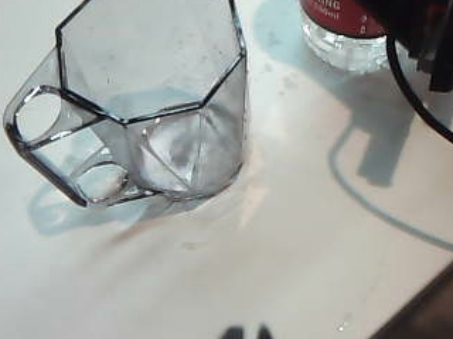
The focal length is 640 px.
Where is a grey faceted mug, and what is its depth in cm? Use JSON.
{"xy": [133, 81], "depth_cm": 35.0}
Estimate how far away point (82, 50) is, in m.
0.291
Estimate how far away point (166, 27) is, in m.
0.324
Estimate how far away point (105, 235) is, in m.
0.334
